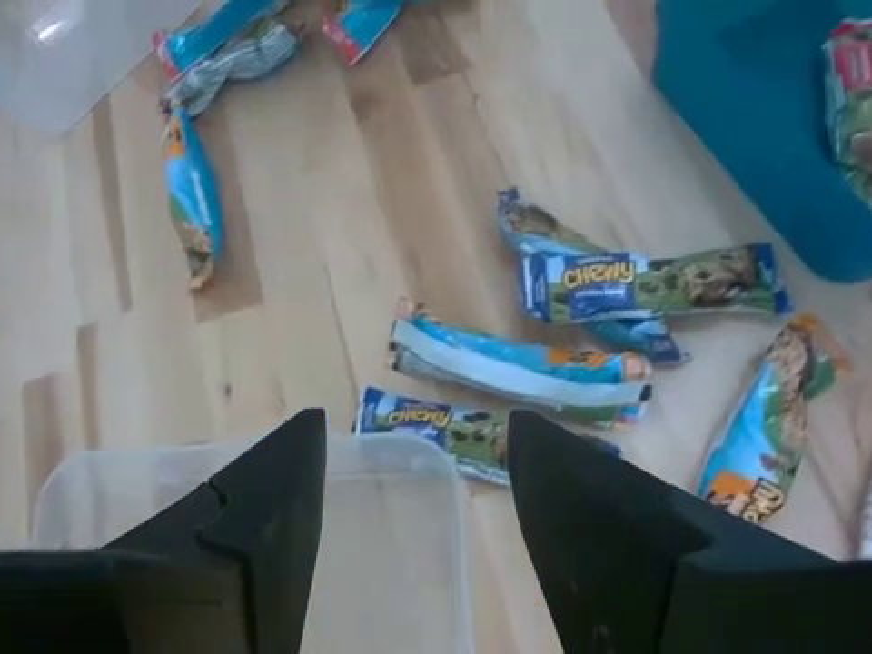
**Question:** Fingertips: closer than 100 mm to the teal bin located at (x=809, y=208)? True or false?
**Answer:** False.

